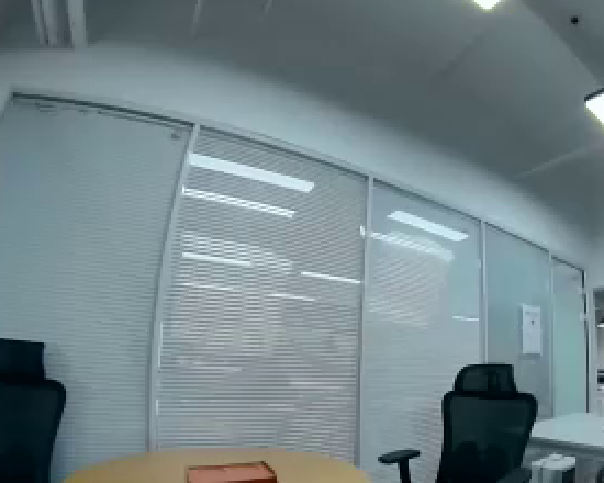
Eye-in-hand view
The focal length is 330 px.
[request] Which one's further back, the spot at pixel 556,128 or the spot at pixel 354,440?
[reply] the spot at pixel 556,128
[request] From where this photo was taken, how far away is the spot at pixel 165,479 (centimetres)?
[reply] 97 centimetres
[request] Depth-wise, which is further back, the spot at pixel 464,475 or the spot at pixel 537,242?
[reply] the spot at pixel 537,242
